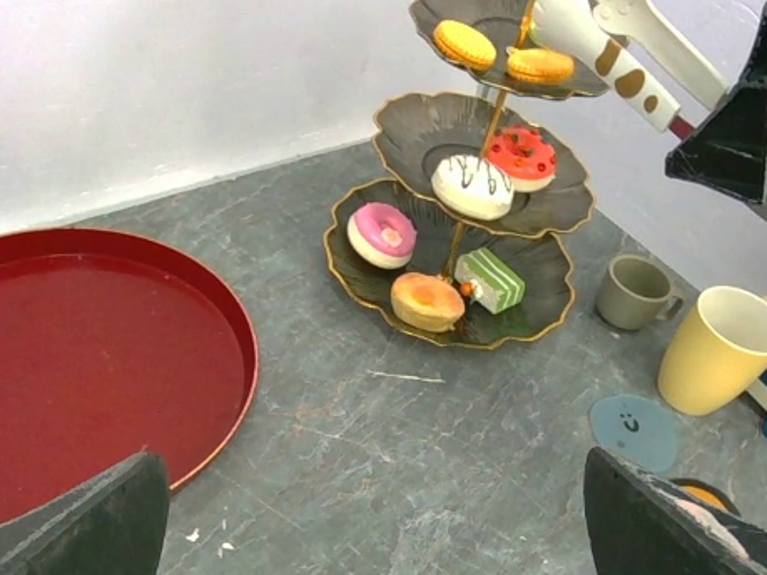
> Should a rope on the yellow mug at pixel (724,346) be pulled leftwards to centre it in the frame?
yes
> Does the yellow mug at pixel (724,346) appear somewhere other than right of the photo's centre?
no
